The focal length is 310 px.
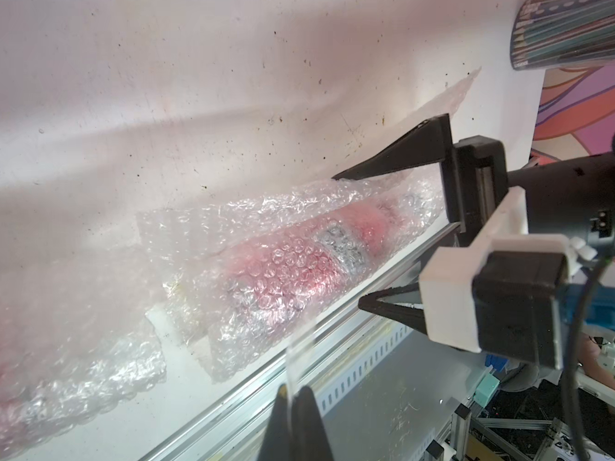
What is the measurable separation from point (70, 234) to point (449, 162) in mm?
231

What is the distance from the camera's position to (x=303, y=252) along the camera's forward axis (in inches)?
8.86

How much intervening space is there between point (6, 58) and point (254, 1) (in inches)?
5.35

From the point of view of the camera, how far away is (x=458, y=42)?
35.3 centimetres

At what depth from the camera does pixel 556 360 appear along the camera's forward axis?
0.119 meters

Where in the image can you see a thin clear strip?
(296, 352)

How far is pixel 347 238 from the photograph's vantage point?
0.246 m

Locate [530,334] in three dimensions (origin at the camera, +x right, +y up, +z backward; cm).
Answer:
(8.2, -3.6, -12.0)

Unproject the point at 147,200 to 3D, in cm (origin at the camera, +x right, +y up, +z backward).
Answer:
(-9.9, 1.7, -18.4)

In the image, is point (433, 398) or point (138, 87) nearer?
point (138, 87)

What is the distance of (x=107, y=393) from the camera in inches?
5.55

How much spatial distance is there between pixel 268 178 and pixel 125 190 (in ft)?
0.328

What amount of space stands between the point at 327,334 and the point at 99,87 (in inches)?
11.59

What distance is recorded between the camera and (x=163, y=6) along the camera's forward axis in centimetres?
16.2

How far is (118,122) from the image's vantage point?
0.163 meters

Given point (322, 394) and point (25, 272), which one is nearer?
point (25, 272)

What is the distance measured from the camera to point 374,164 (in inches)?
8.18

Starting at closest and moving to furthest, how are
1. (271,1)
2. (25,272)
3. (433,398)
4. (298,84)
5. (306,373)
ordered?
(25,272)
(271,1)
(298,84)
(306,373)
(433,398)
